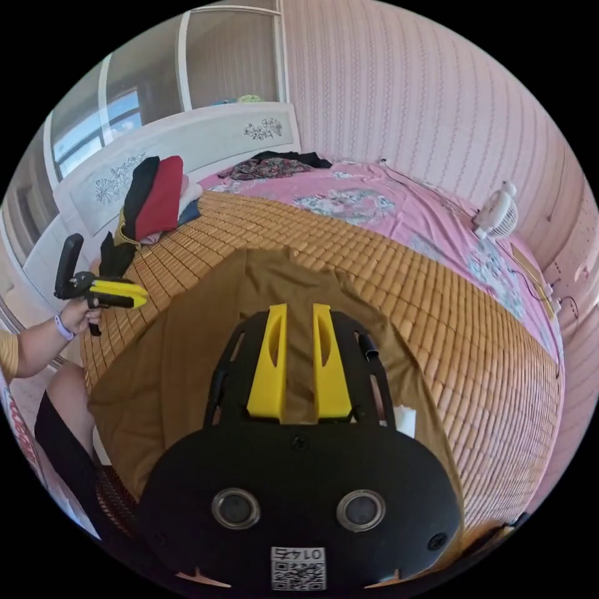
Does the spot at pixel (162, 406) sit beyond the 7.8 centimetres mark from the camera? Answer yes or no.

Yes

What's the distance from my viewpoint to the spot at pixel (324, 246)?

38.2 centimetres

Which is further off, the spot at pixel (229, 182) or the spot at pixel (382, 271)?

The spot at pixel (229, 182)

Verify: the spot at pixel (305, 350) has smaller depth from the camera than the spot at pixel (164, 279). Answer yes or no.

Yes

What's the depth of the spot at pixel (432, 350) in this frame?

23.2 centimetres

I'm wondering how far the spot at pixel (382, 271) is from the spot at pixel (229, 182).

89.8 centimetres

